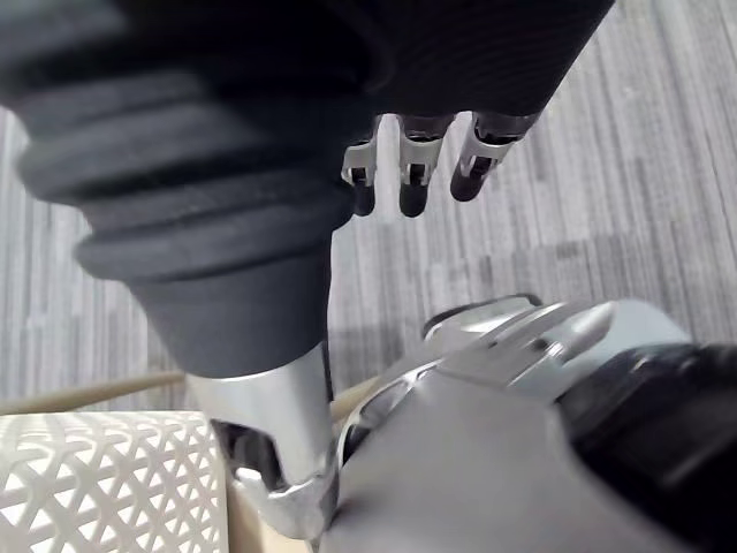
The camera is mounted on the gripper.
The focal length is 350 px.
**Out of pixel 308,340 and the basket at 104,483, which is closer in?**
pixel 308,340

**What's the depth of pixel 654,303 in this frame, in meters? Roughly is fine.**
0.52 meters

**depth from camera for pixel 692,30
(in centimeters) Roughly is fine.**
54 centimeters

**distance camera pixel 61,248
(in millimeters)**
888 millimeters

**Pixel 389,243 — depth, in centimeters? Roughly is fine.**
65 centimeters

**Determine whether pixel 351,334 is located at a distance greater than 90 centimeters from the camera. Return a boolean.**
false

